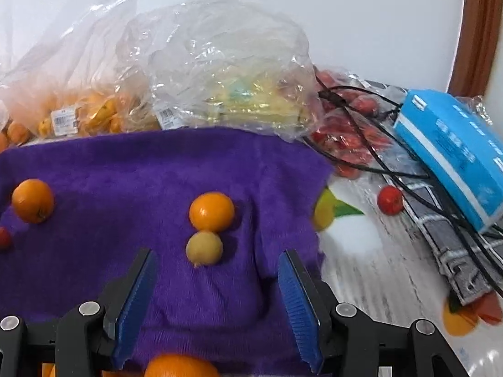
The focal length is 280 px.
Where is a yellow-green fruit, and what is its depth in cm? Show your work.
Pixel: (203, 248)
Edge pixels: (186, 250), (222, 245)
Size in pixels = √((222 − 186)² + (250 − 245)²) = 36 px
Actual size ≈ 2.5 cm
Distance = focal length × actual size / size in pixels = 280 × 2.5 / 36 = 19.4 cm
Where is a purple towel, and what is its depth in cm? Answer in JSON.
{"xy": [125, 191], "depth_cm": 26.3}
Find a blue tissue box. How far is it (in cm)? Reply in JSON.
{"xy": [459, 152], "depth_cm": 18.4}
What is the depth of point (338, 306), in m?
0.07
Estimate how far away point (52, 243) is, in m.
0.22
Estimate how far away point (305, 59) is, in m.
0.20
